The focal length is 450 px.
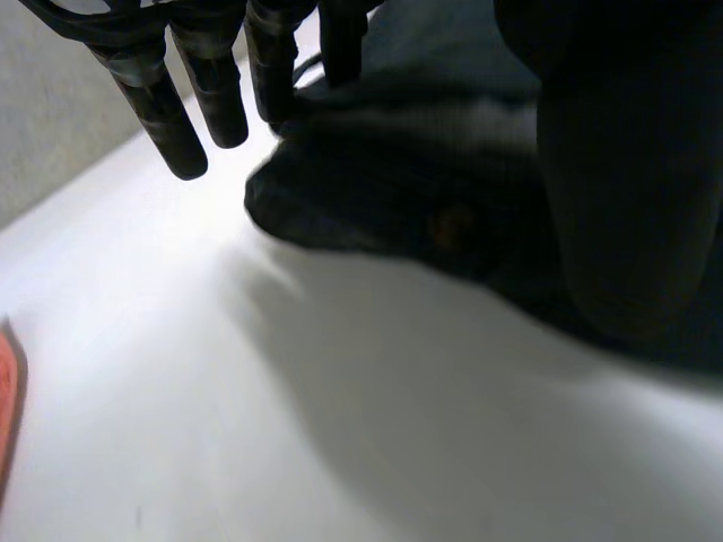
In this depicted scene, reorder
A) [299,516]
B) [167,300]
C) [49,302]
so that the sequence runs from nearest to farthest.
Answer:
[299,516] < [167,300] < [49,302]

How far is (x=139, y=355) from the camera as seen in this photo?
0.675 feet

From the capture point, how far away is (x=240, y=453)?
0.15 m

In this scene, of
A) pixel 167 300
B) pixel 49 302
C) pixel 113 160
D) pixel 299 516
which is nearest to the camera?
pixel 299 516

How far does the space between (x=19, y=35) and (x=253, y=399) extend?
1.758 feet

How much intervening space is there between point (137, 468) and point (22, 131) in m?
0.51

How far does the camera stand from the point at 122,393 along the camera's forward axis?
0.19 meters

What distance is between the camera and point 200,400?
170mm

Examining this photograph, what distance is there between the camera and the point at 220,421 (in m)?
0.16

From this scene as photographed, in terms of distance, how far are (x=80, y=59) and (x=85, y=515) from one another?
53.0cm

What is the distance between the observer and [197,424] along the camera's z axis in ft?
0.53

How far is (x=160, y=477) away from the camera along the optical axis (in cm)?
15.2

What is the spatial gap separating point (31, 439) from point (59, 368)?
42 mm

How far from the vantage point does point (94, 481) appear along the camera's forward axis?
16.3cm

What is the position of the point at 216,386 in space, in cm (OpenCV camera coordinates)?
(-5.7, 4.3, 17.1)

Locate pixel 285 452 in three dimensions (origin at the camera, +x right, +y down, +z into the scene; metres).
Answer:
(-0.025, 0.057, 0.142)

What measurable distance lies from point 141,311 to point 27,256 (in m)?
0.24

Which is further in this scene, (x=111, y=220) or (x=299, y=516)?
(x=111, y=220)

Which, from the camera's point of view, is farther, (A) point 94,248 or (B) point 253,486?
(A) point 94,248

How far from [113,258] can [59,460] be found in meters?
0.16

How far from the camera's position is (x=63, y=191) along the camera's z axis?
0.52 metres

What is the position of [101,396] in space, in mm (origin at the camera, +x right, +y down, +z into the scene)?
(-116, 54, 195)

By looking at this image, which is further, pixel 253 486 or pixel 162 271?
pixel 162 271
